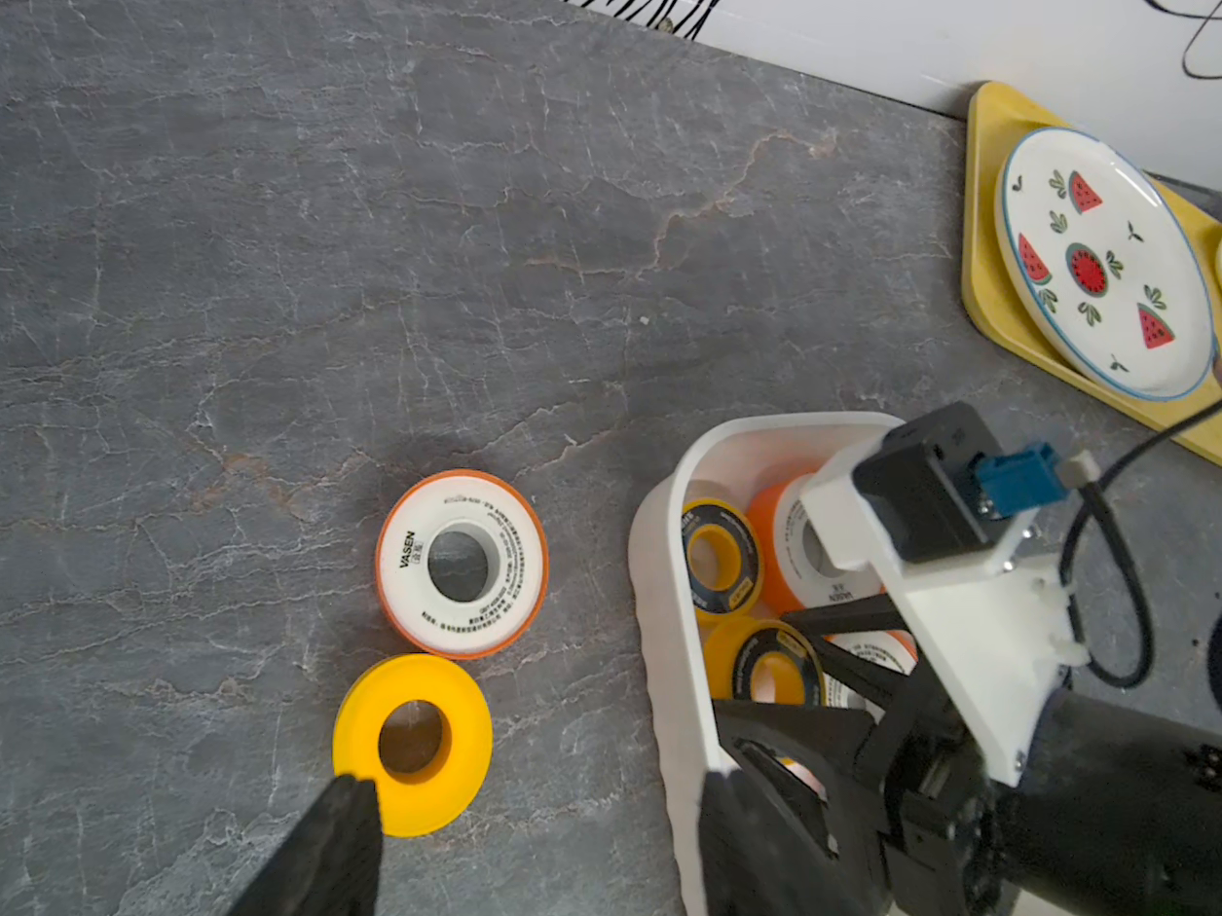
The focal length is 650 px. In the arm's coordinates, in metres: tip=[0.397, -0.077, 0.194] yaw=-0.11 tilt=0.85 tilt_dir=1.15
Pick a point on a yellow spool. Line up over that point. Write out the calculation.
Yellow spool: at (414, 743)
Going straight down, the gripper lands at: (393, 721)
Offset right in the image ≈ 0.011 m
Offset up in the image ≈ -0.010 m
Image right, in the arm's axes = (cos(yaw), sin(yaw)) = (cos(-0.11), sin(-0.11)) = (0.994, -0.110)
Image up, in the arm's axes = (-sin(yaw), cos(yaw)) = (0.110, 0.994)
Move = offset right * image right + offset up * image up = 0.011 * (0.994, -0.110) + (-0.010) * (0.110, 0.994) = (0.010, -0.011) m
Goal = tip + move = (0.397, -0.077) + (0.010, -0.011) = (0.407, -0.088) m
Distance to move = sqrt(0.010^2 + (-0.011)^2) = 0.015 m
Lined up before the move (within 0.02 m)? 0.015 < 0.02, so yes
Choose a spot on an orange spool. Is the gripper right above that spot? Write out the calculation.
Orange spool: at (462, 560)
Going straight down, the gripper lands at: (393, 721)
Offset right in the image ≈ 0.029 m
Offset up in the image ≈ 0.060 m
Image right, in the arm's axes = (cos(yaw), sin(yaw)) = (cos(-0.11), sin(-0.11)) = (0.994, -0.110)
Image up, in the arm's axes = (-sin(yaw), cos(yaw)) = (0.110, 0.994)
Move = offset right * image right + offset up * image up = 0.029 * (0.994, -0.110) + 0.060 * (0.110, 0.994) = (0.035, 0.056) m
Goal = tip + move = (0.397, -0.077) + (0.035, 0.056) = (0.432, -0.021) m
Distance to move = sqrt(0.035^2 + 0.056^2) = 0.066 m
Lined up (within 0.02 m)? 0.066 >= 0.02, so no
